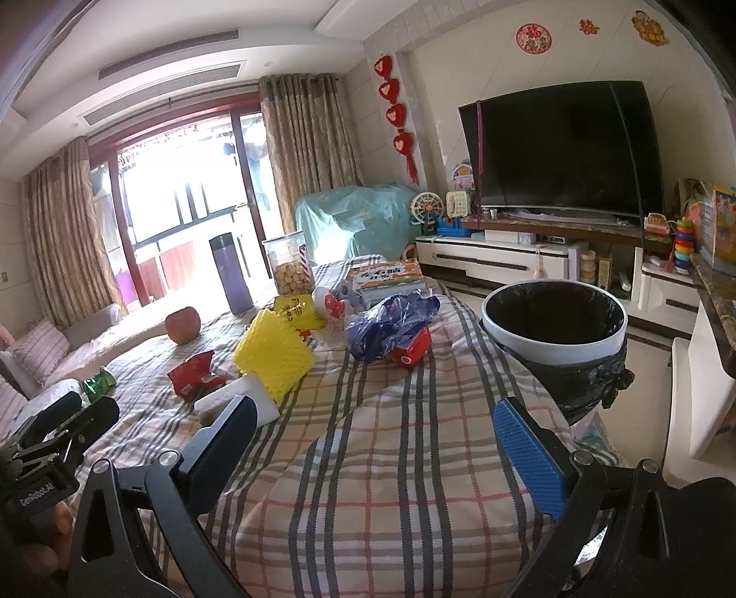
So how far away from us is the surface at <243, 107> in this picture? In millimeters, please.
2051 millimeters

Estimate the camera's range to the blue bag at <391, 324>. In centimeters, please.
27.4 centimeters

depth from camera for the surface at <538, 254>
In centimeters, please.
127.1 centimeters

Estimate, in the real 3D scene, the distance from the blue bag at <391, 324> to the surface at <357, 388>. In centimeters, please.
7.8 centimeters

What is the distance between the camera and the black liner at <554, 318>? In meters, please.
0.384 meters

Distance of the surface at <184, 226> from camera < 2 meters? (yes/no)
no

